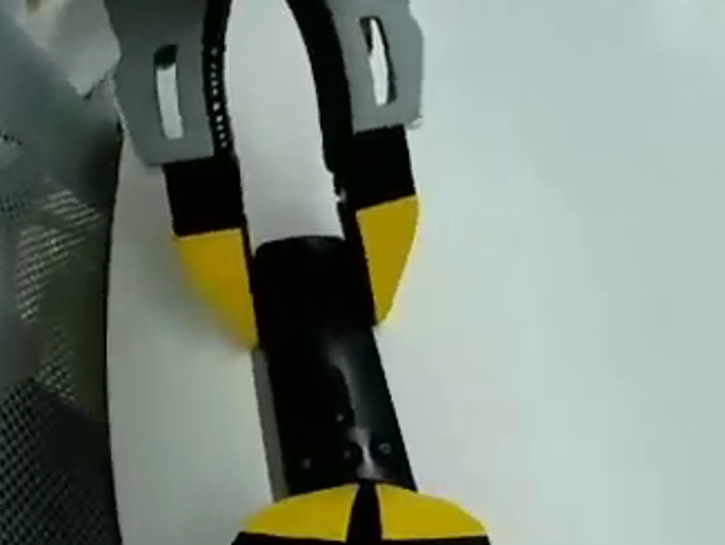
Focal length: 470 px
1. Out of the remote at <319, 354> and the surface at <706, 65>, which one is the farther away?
The surface at <706, 65>
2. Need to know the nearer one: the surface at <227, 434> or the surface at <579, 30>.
The surface at <227, 434>
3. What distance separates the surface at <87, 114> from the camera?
221mm
